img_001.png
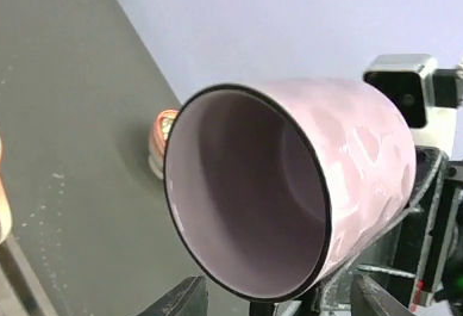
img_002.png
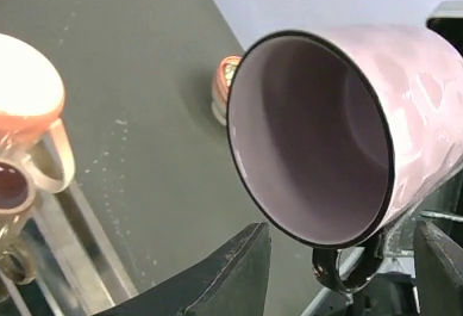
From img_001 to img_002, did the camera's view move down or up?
down
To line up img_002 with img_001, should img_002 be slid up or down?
down
